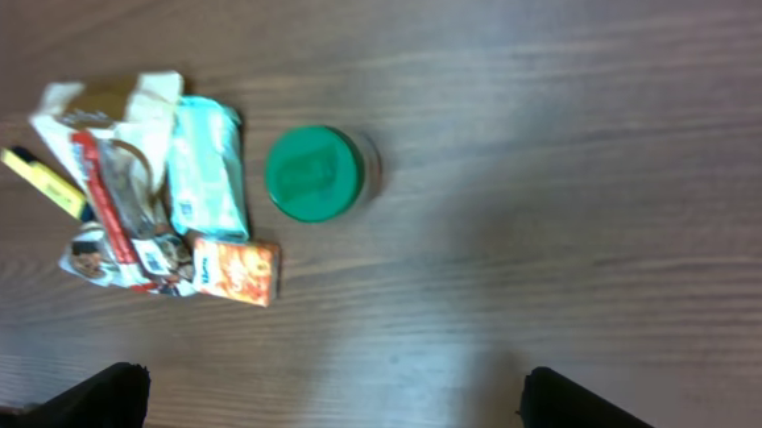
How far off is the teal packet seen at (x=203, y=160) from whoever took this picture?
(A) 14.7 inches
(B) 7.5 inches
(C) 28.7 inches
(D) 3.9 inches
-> A
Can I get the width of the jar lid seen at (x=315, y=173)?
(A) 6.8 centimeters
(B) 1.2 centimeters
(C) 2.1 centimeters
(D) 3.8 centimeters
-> A
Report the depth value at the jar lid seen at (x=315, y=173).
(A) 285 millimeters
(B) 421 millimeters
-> A
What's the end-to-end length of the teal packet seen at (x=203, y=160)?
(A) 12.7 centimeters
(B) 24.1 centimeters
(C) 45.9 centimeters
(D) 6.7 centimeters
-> A
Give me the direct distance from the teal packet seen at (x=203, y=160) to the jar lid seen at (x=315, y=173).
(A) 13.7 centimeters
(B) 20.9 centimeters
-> A
